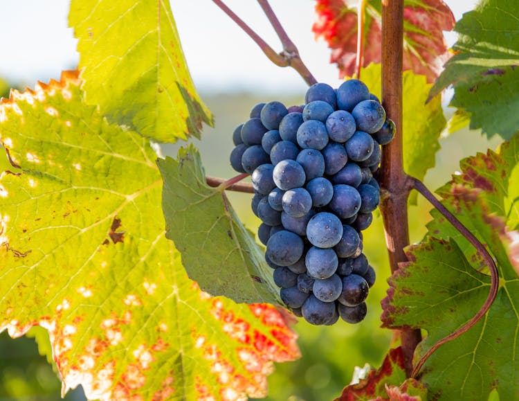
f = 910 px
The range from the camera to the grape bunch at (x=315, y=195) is 36.8 cm.
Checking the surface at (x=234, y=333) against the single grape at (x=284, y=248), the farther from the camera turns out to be the surface at (x=234, y=333).
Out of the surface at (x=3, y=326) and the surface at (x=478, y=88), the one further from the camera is the surface at (x=3, y=326).
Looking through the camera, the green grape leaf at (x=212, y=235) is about 40.9 cm away.
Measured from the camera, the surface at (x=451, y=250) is 38.9 cm away.
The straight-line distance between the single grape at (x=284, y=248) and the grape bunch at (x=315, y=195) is 2.5 cm.
